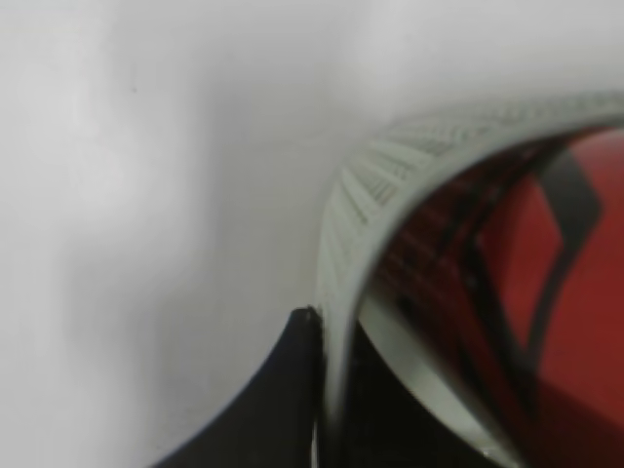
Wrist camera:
* **viewer distance to the spot at pixel (226, 58):** 15 centimeters
* **camera depth of the spot at pixel (424, 410):** 8 centimeters
* **the spot at pixel (241, 370) range from camera:** 18 centimeters
* **which farther the spot at pixel (302, 402) vs the spot at pixel (444, 17):** The spot at pixel (444, 17)
* **point-to-point distance the spot at pixel (226, 58)–the spot at pixel (302, 402):** 11 centimeters
* **distance from camera to the spot at pixel (12, 191):** 15 centimeters
